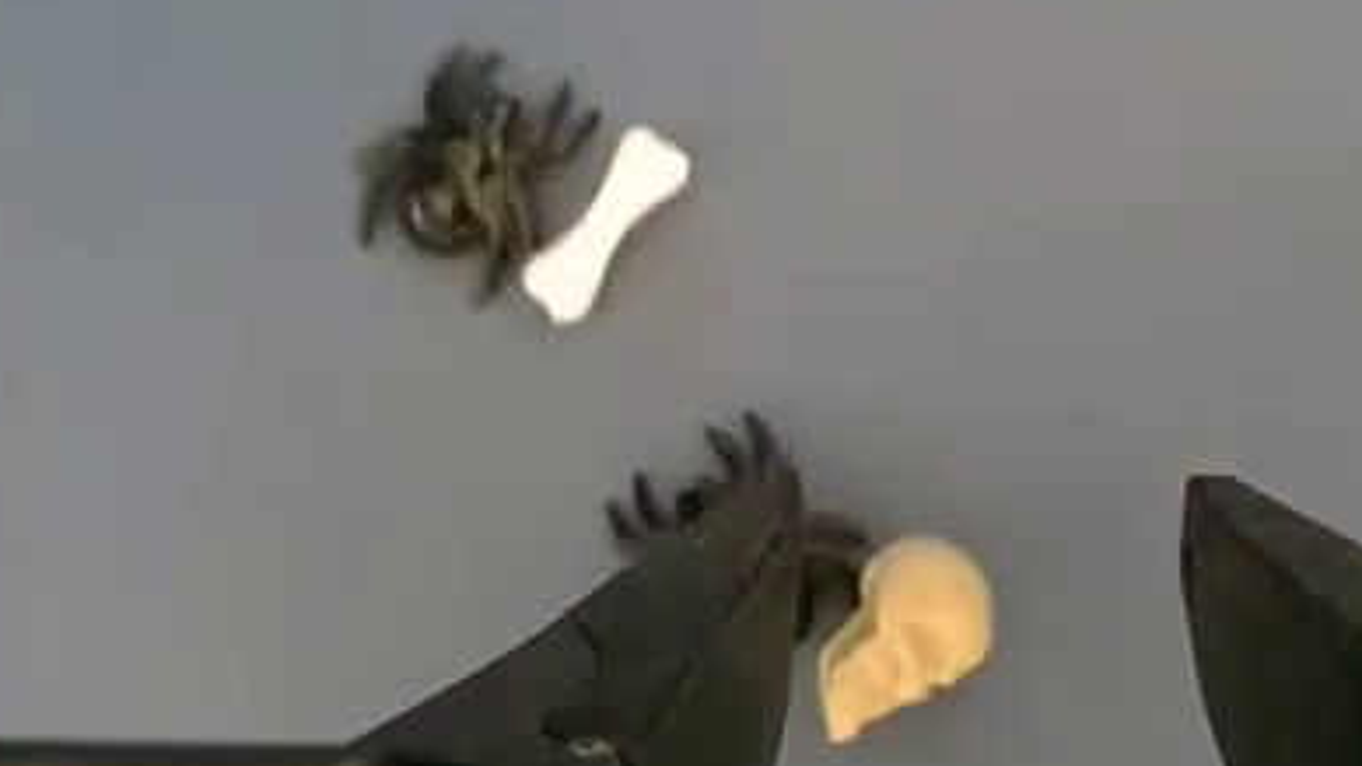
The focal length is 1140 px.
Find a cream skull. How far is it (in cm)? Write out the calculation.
Pixel: (908, 641)
Edges: (821, 669), (986, 578)
Apparent size = √((986 - 821)² + (669 - 578)²) = 188 px
Physical size ≈ 2.1 cm
Distance = focal length · physical size / apparent size = 1140 · 2.1 / 188 = 12.7 cm
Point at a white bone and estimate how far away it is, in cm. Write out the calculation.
Pixel: (600, 225)
Edges: (542, 305), (668, 141)
Apparent size = √((668 - 542)² + (305 - 141)²) = 207 px
Physical size ≈ 2.6 cm
Distance = focal length · physical size / apparent size = 1140 · 2.6 / 207 = 14.3 cm
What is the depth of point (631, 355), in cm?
14.2
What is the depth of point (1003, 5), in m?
0.146
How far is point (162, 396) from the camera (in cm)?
14.4
